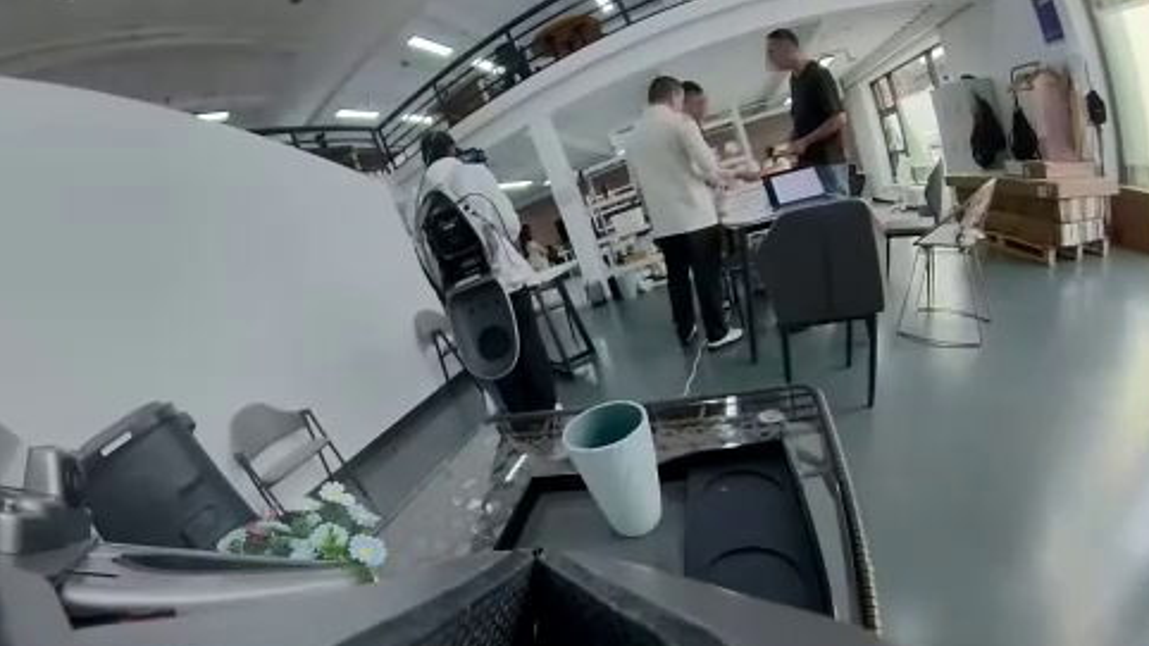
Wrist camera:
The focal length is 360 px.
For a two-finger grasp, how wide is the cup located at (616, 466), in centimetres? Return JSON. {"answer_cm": 6.7}
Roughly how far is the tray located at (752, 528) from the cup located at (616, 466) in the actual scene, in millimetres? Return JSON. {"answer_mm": 129}
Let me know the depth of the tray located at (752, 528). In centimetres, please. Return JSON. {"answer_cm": 26.2}
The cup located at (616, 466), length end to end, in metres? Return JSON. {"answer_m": 0.133}
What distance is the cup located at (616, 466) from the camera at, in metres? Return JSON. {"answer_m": 0.291}
